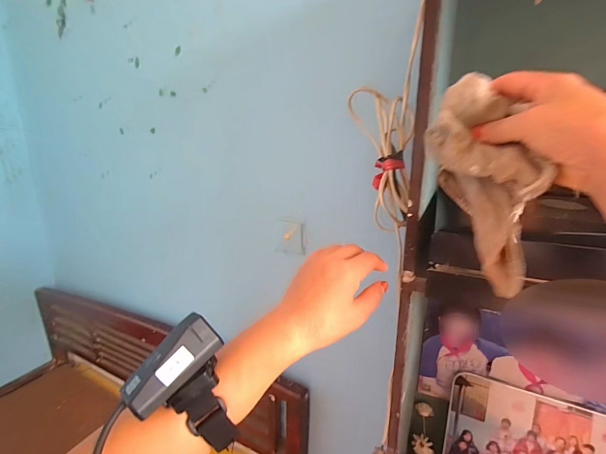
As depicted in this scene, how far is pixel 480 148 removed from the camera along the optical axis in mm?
267

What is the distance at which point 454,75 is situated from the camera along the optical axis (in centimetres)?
65.6

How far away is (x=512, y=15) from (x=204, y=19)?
32.88 inches

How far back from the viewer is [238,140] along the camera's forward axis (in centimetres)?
105.1

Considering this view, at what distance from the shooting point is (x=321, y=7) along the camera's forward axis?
40.52 inches

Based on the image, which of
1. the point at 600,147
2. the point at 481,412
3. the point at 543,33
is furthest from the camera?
the point at 481,412

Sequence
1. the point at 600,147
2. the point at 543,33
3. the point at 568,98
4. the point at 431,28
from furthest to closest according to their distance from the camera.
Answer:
the point at 543,33
the point at 431,28
the point at 568,98
the point at 600,147

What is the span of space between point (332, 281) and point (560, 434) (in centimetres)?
67.3

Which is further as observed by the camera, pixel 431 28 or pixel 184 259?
pixel 184 259

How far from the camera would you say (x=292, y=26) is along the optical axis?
103.0 cm

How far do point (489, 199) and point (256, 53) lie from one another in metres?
0.976

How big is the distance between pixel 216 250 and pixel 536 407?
797mm

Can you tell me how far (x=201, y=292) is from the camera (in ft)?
2.591

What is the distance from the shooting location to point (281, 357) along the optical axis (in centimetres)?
25.8

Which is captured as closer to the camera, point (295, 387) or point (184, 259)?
point (184, 259)

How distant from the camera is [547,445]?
60.3 centimetres

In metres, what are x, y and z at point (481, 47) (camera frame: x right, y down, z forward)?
(0.363, -0.366, 0.620)

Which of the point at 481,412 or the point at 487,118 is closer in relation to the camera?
the point at 487,118

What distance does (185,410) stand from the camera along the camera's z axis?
217 millimetres

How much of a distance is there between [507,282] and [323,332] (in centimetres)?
16.0

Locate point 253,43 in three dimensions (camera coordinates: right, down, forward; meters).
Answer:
(-0.161, -0.603, 0.997)

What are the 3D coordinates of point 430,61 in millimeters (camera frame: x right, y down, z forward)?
(148, -193, 354)
